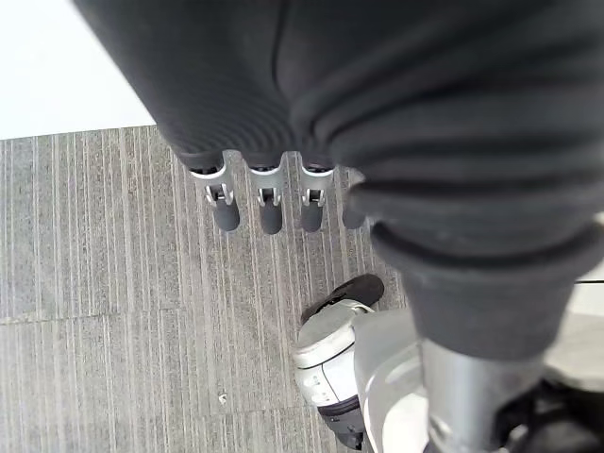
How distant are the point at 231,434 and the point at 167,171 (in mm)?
534

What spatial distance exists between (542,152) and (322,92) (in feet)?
0.137

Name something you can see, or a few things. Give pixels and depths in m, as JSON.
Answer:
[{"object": "floor", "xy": [95, 284], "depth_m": 0.553}]

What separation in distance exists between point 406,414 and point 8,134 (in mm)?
825

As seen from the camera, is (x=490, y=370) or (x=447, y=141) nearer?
(x=447, y=141)

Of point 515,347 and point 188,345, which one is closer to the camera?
point 515,347

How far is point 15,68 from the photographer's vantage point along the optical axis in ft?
1.416

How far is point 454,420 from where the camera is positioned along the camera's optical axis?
11.7 cm

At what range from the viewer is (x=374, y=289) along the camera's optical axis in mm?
570

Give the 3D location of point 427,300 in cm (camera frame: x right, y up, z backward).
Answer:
(3.9, -2.2, -9.7)

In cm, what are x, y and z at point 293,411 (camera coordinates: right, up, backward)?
(-3.8, -34.7, -56.2)

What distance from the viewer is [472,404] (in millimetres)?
110

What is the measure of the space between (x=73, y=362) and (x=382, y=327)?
60.8cm

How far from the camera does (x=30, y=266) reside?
1.796ft

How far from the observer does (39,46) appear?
1.294 ft

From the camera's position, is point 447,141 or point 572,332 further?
point 572,332

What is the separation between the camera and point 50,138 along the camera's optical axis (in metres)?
0.570

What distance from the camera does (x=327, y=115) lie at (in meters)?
0.061
